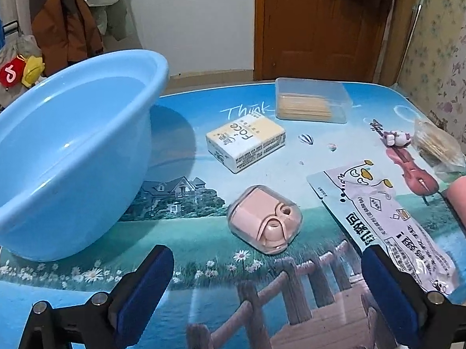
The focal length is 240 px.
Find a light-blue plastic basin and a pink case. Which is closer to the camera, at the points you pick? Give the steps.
Light-blue plastic basin: at (58, 166), depth ≈ 8.0 cm
Pink case: at (262, 218), depth ≈ 15.2 cm
Compare the depths: 8.0 < 15.2
Closer to the camera: light-blue plastic basin
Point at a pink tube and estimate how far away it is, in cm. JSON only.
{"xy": [464, 197], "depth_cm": 17.3}
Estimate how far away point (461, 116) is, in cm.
93.7
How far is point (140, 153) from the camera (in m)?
0.16
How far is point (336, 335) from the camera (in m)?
0.12
